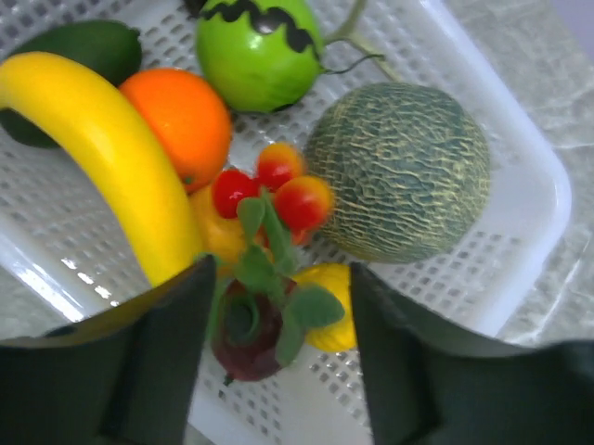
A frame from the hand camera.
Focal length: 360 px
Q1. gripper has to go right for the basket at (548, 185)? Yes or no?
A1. yes

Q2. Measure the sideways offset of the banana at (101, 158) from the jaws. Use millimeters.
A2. left by 84 mm

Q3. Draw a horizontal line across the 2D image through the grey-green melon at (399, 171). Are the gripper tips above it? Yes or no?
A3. no

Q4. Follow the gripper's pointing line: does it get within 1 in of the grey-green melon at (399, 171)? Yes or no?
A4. no

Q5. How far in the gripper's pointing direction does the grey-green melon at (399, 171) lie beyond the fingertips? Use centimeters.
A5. roughly 6 cm

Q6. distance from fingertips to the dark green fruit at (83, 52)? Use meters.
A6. roughly 0.18 m

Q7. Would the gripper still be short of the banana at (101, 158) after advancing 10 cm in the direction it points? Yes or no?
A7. no

